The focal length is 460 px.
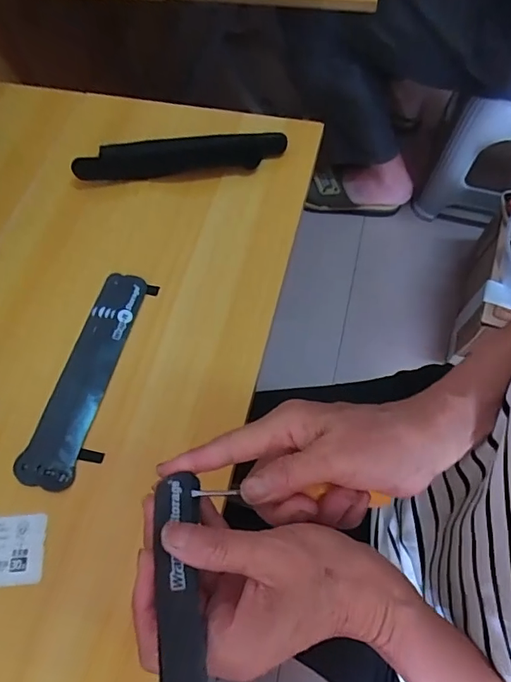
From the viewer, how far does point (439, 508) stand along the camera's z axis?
1.043ft

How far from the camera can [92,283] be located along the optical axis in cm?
48.6

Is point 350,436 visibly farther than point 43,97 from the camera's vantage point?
No

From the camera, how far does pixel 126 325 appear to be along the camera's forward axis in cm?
42.6

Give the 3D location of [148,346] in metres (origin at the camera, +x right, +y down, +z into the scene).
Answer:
(-0.100, 0.005, 0.432)

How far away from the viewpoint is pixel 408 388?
0.50m

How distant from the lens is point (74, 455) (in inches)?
14.91

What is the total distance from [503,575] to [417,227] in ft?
3.13

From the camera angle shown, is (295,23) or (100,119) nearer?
(100,119)

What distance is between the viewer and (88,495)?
37.1 cm

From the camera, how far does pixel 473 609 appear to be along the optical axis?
24.5 centimetres

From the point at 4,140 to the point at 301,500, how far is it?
636 millimetres

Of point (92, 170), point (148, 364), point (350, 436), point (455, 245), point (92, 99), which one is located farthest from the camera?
point (455, 245)

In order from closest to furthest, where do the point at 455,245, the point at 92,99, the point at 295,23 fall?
the point at 92,99 < the point at 295,23 < the point at 455,245

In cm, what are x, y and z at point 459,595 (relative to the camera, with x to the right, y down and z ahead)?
(11.6, 14.5, 26.3)

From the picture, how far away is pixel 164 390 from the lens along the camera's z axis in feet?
1.38

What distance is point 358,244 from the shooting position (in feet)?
3.48

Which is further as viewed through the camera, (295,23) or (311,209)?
(311,209)

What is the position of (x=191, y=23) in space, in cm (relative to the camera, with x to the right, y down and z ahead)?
(-12.6, -62.9, 91.7)

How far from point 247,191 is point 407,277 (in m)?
0.65

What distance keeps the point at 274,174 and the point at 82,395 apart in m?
0.31

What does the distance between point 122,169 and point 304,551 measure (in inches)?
16.78

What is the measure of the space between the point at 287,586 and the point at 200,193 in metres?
0.41
